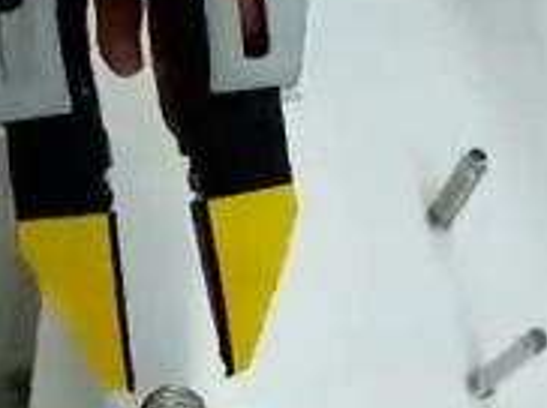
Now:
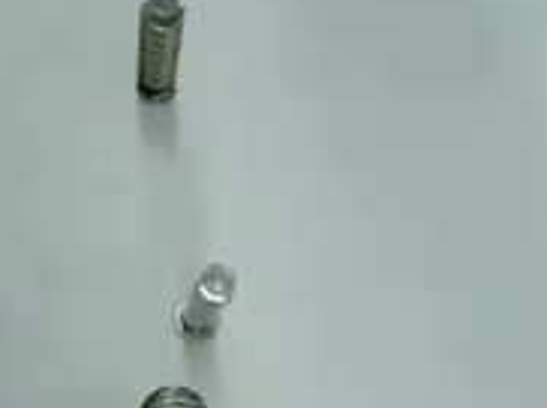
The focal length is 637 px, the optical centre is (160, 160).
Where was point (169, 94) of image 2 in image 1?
[450, 223]
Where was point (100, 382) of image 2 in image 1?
out of view
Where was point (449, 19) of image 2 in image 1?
out of view
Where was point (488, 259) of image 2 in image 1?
out of view
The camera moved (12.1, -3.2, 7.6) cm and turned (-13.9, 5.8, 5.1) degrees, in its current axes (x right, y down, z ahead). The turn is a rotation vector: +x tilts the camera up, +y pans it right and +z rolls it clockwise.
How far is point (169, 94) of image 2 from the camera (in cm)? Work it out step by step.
Same point in image 1: (450, 223)
Lens distortion: too large to triangulate
Estimated depth ≈ 26.4 cm
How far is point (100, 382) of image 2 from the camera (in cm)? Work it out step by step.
Same point in image 1: out of view, so can't triangulate
Estimated depth ≈ 21.7 cm
